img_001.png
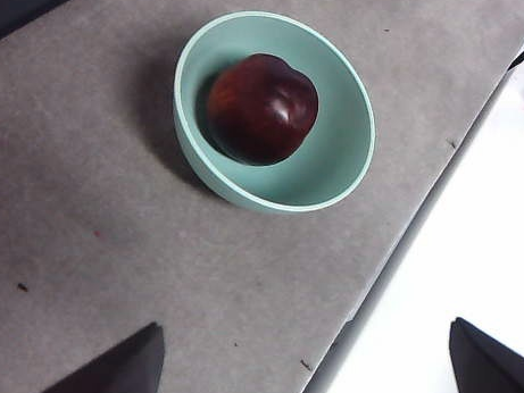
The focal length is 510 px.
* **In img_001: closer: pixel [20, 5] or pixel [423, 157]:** Pixel [20, 5]
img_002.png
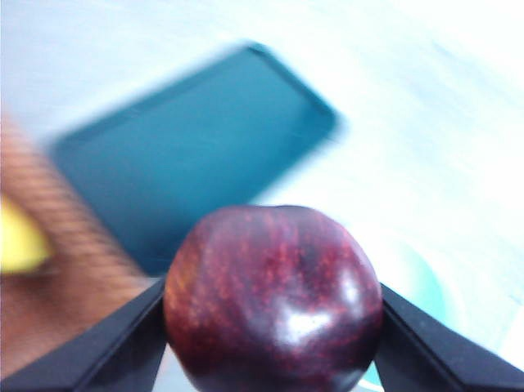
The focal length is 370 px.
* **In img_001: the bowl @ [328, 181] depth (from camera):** 310 mm
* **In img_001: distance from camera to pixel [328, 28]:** 396 mm
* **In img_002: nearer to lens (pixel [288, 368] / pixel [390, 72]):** Pixel [288, 368]
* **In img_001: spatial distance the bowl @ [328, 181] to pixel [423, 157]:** 121 mm
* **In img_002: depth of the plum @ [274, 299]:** 87 mm
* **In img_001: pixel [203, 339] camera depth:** 289 mm
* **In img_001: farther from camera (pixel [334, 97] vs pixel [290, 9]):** Pixel [290, 9]
